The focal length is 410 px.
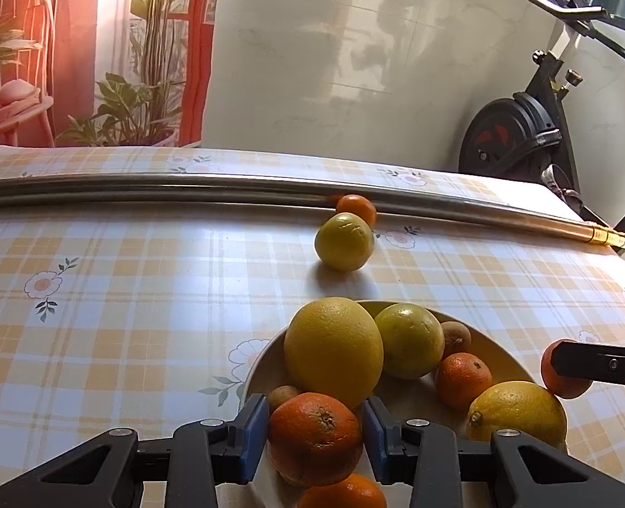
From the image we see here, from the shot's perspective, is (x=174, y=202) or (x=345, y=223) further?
(x=174, y=202)

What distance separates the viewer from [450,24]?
1.317 metres

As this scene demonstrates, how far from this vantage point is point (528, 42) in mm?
1351

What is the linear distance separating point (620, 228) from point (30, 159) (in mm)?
1195

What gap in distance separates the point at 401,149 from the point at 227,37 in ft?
2.628

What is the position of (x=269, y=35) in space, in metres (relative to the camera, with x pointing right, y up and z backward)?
(-0.142, 0.739, -1.252)

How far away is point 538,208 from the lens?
573 mm

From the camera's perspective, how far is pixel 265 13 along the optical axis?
3.942 feet

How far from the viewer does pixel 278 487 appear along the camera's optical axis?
6.71 inches

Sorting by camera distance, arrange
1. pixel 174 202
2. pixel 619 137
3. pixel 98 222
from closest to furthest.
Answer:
pixel 98 222 → pixel 174 202 → pixel 619 137

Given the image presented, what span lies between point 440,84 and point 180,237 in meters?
1.434

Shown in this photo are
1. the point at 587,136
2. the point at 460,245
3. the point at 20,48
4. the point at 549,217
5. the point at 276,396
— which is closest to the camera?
the point at 276,396

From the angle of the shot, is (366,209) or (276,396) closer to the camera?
(276,396)

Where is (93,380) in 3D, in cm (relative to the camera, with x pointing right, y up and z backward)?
(-13.0, -7.1, -21.3)

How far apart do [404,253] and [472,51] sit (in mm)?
1383

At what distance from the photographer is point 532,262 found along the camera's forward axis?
1.390 feet

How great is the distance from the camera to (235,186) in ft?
1.258

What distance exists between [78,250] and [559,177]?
1001 millimetres

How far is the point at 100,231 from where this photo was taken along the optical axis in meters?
0.327

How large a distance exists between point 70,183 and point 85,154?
13.1 cm

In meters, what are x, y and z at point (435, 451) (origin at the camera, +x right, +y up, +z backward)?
(0.028, -0.044, -0.083)

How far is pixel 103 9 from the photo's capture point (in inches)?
28.72

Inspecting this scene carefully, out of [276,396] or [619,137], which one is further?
[619,137]
